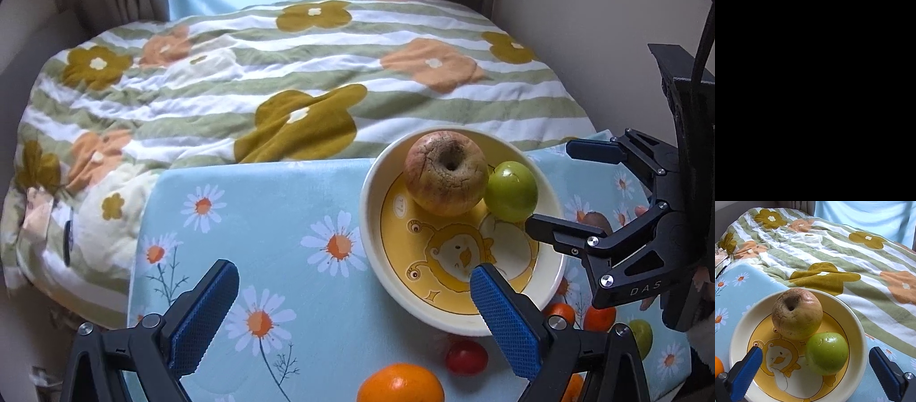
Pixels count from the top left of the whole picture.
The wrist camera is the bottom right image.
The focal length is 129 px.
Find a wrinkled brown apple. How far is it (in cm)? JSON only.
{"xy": [796, 314], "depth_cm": 15.4}
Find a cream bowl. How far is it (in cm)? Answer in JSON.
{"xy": [858, 336], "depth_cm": 17.0}
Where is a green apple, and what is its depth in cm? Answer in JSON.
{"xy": [827, 353], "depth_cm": 13.8}
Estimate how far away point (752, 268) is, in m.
0.333
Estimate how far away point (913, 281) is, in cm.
51.7
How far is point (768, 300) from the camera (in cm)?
21.4
